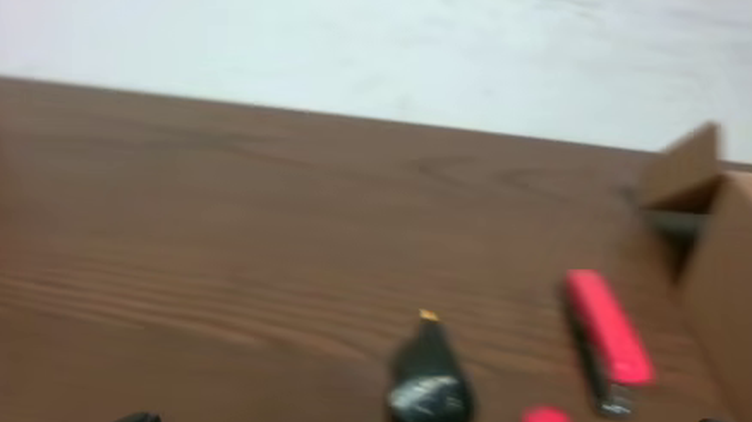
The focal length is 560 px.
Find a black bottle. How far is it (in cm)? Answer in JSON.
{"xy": [431, 393], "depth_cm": 28.0}
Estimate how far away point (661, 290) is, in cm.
40.7
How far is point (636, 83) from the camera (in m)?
0.57
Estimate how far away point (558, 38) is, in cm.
55.1
